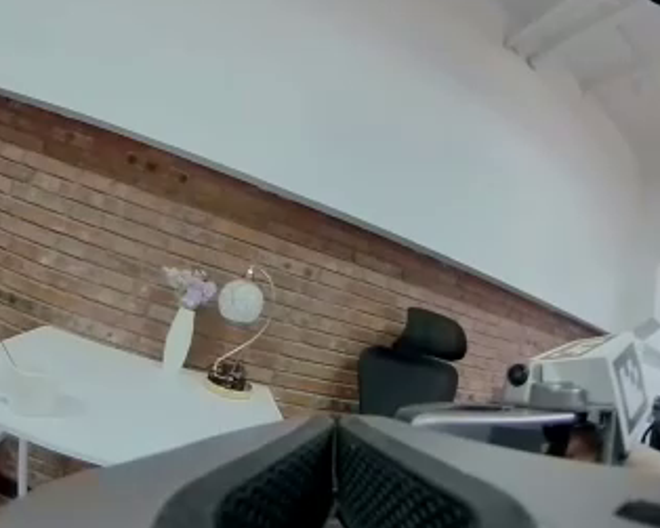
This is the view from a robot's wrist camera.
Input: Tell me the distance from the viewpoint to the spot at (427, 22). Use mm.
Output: 1284mm
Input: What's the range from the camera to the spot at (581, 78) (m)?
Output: 1.79m
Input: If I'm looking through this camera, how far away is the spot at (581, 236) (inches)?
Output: 67in
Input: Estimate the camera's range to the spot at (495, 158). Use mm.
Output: 1409mm
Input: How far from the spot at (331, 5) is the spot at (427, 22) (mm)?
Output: 518mm
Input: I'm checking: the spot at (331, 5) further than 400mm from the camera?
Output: yes
